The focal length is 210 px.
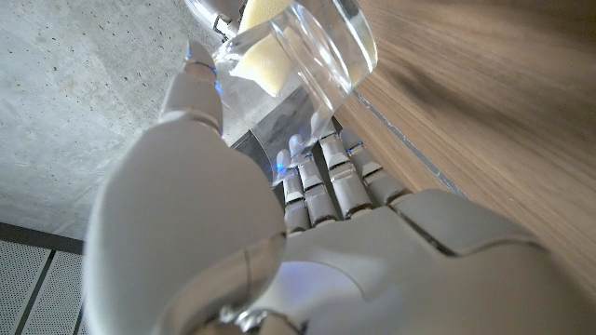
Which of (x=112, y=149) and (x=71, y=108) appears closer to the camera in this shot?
(x=71, y=108)

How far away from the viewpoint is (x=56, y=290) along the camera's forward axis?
3.211 feet

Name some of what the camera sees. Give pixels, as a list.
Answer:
- cup (312,37)

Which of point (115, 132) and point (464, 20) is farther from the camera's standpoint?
point (115, 132)

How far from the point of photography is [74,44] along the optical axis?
2.159 feet

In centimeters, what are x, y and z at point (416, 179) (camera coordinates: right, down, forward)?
(19.1, 0.9, 32.2)

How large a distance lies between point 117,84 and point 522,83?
104.2 centimetres

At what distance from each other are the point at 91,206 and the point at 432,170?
1.464 m

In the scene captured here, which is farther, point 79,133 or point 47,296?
point 47,296

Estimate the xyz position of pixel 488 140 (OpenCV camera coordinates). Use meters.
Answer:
(0.143, -0.022, 0.152)

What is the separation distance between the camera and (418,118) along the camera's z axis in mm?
226

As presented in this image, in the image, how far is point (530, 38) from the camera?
9.8 cm

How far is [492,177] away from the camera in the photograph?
16.8cm

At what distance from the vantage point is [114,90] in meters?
0.774

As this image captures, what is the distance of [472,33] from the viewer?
0.400ft

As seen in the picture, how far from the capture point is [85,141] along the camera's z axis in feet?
2.806

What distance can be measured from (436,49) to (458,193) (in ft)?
0.490

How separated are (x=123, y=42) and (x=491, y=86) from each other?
961 mm
